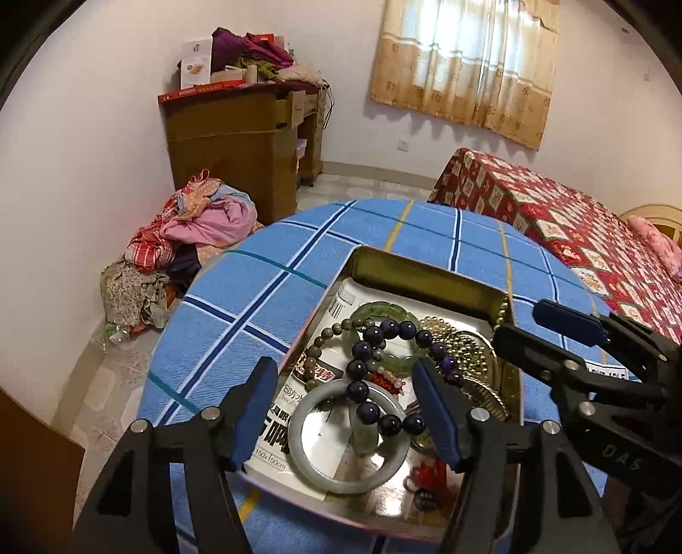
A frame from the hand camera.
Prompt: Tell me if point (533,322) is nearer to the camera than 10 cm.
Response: no

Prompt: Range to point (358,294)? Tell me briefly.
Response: The range from the camera to point (358,294) is 24.2 cm.

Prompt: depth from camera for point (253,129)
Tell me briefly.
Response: Point (253,129) appears at a camera distance of 88.2 cm.

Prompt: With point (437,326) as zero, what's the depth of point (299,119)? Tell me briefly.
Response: The range offset of point (299,119) beyond point (437,326) is 80.2 cm.

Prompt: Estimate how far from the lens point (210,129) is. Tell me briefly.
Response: The z-distance from the camera to point (210,129) is 87.1 cm.

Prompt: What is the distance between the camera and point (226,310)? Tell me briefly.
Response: Point (226,310) lies at roughly 20.6 cm from the camera.

